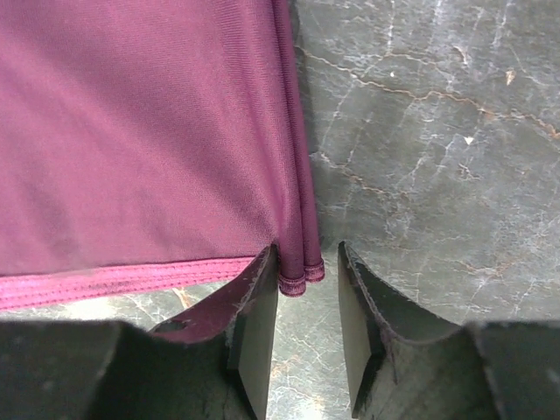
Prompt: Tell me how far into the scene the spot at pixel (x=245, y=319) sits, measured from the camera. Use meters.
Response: About 0.077 meters.

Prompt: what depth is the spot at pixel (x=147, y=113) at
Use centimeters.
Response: It's about 14.1 centimeters away.

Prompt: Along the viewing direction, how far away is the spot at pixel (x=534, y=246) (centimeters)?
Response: Maybe 14.3 centimeters.

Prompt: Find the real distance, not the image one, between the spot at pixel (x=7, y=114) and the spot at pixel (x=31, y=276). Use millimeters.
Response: They're about 70 millimeters apart.

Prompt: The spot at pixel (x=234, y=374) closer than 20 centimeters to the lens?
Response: yes

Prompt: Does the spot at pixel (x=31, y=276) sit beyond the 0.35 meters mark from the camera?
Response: no

